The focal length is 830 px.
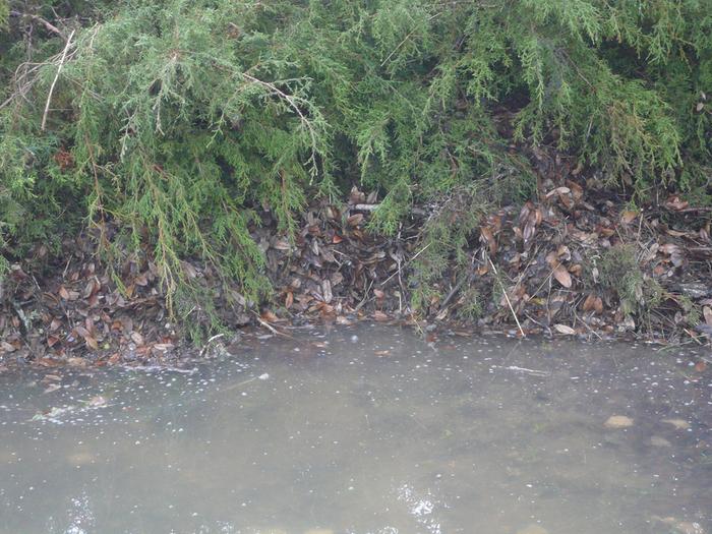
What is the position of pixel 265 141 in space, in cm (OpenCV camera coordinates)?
(-55, -77, 508)

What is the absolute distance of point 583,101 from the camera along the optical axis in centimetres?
529

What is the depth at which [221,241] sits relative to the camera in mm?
5168

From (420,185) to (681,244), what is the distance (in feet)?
5.73

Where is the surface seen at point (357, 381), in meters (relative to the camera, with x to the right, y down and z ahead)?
(0.01, 0.64, 4.62)

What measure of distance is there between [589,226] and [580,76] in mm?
980

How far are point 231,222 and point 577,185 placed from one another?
7.72 ft

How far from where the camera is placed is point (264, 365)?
484 cm

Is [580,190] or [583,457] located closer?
[583,457]

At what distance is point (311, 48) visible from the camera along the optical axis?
16.5ft

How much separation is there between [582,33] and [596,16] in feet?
1.86

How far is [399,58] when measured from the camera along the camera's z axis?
16.7ft

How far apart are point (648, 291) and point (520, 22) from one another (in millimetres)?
1804

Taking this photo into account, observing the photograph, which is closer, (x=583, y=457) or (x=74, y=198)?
(x=583, y=457)

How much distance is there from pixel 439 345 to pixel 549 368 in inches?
27.4

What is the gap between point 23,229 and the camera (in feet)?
16.3

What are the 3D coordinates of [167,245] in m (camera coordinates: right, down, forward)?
(-1.08, -0.12, 4.76)

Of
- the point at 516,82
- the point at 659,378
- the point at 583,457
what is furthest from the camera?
the point at 516,82

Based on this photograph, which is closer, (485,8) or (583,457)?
(583,457)

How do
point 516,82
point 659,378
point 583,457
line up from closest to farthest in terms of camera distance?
point 583,457 → point 659,378 → point 516,82

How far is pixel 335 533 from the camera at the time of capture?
3332mm

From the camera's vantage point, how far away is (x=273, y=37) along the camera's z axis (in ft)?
16.4

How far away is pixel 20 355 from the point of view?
4996mm
